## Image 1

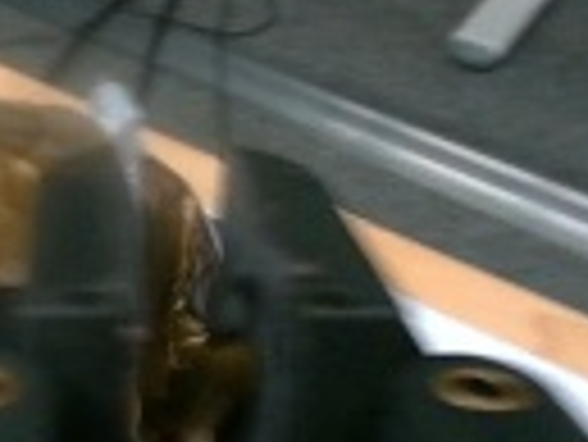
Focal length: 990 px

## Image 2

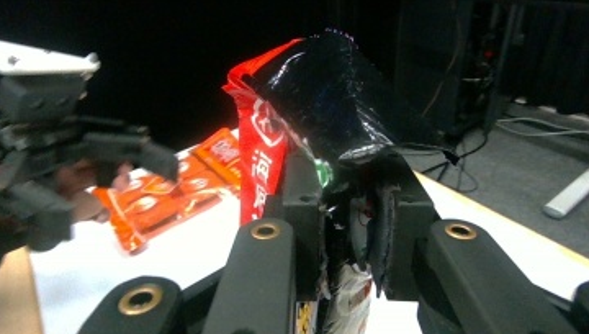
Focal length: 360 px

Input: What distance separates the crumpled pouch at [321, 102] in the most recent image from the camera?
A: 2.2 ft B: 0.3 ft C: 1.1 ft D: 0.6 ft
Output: B
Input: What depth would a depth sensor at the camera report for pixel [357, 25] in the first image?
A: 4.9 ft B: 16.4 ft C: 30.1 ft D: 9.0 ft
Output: A
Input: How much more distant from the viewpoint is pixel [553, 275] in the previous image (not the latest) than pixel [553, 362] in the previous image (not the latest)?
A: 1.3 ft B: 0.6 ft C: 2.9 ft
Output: C
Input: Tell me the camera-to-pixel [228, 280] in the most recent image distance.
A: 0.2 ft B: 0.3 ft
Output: A
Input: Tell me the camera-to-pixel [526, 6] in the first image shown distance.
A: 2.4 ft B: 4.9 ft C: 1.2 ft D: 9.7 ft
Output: B
